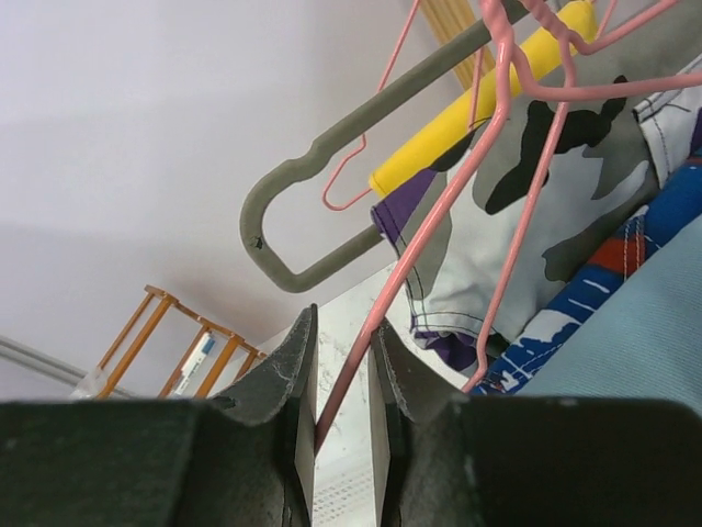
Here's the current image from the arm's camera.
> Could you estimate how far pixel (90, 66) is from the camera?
23.5 in
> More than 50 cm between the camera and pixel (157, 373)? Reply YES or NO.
YES
